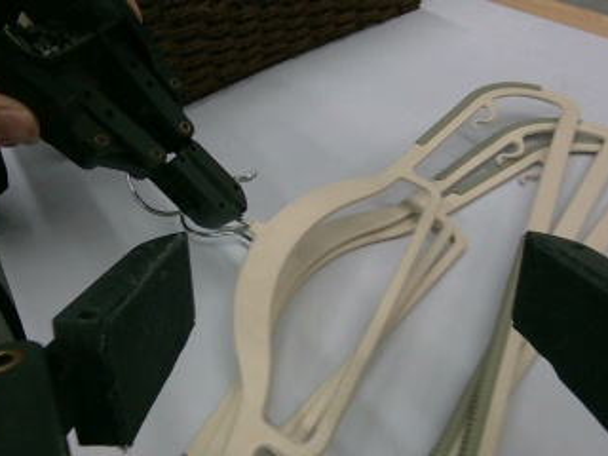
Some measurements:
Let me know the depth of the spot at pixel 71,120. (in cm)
~15.6 cm
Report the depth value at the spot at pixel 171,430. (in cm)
~18.0 cm
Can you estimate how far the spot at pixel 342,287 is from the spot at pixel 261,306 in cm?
~5.5 cm
